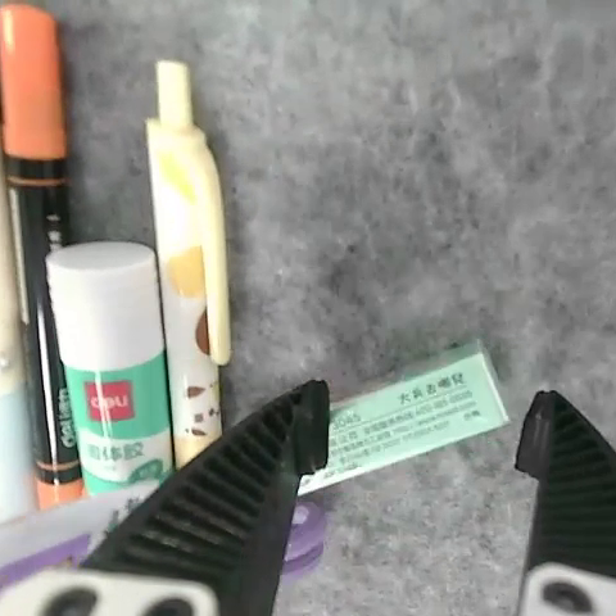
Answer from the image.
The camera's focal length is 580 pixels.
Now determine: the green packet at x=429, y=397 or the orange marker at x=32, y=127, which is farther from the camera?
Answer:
the green packet
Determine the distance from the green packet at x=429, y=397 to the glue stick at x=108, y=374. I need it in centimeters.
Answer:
6.6 centimeters
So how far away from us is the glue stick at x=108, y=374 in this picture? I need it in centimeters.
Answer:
11.4 centimeters
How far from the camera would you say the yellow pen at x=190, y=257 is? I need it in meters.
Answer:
0.114 meters
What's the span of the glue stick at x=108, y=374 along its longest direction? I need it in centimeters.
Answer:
5.1 centimeters
